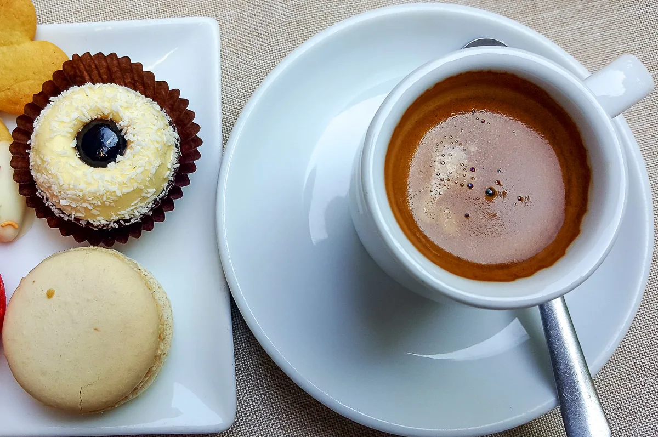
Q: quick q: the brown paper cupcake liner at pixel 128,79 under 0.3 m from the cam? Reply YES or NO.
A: YES
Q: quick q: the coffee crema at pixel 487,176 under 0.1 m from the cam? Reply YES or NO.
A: NO
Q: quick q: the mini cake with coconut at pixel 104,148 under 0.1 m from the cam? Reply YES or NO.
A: NO
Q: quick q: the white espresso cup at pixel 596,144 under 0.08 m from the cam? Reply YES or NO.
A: NO
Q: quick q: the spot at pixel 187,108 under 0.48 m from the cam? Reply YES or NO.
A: YES
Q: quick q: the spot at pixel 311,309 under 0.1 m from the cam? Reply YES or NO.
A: NO
